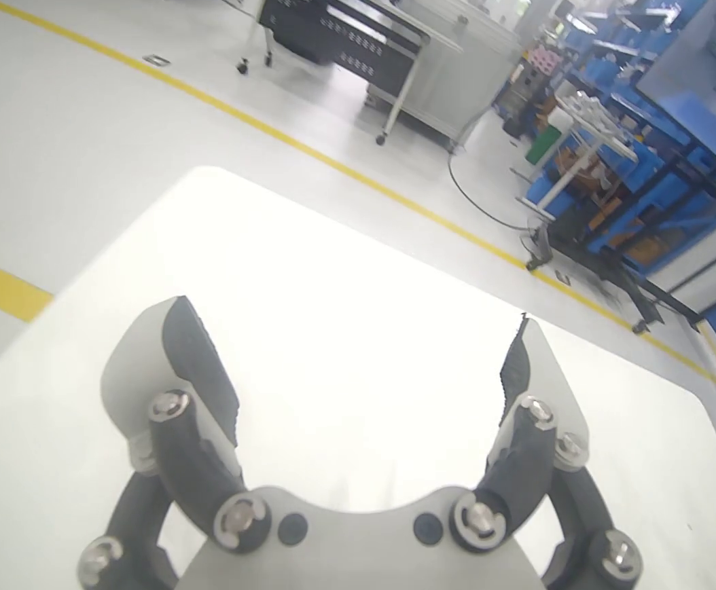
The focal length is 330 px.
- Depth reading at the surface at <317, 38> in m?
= 2.19
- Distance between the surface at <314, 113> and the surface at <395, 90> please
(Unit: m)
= 0.61
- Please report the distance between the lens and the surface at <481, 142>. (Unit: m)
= 3.32
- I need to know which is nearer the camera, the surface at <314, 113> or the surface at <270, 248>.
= surface at <270, 248>
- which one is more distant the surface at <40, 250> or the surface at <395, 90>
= surface at <395, 90>
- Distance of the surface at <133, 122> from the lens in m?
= 1.50
